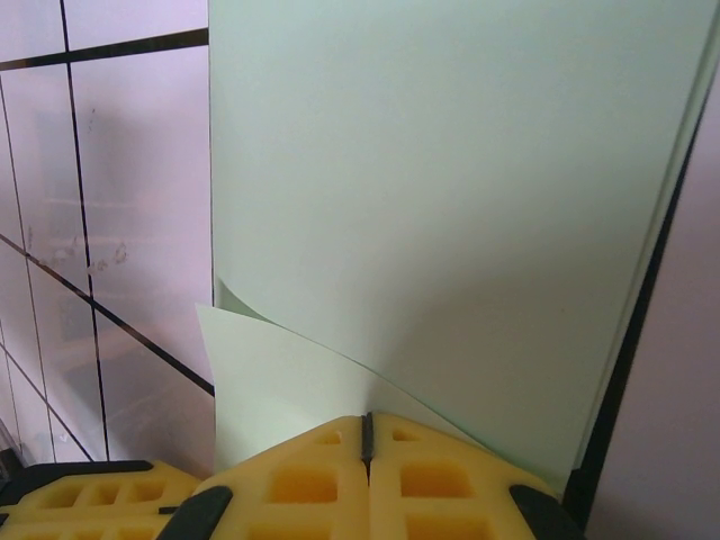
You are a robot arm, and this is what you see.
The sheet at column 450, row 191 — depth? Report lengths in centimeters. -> 7.4 centimeters.
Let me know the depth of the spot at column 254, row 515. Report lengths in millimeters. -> 58 millimeters.
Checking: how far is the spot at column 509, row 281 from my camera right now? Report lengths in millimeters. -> 70 millimeters.
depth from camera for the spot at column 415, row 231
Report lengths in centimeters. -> 7.9 centimeters.
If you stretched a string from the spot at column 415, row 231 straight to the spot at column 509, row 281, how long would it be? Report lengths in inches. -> 0.7 inches.
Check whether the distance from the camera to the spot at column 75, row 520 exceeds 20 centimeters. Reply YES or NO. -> NO.
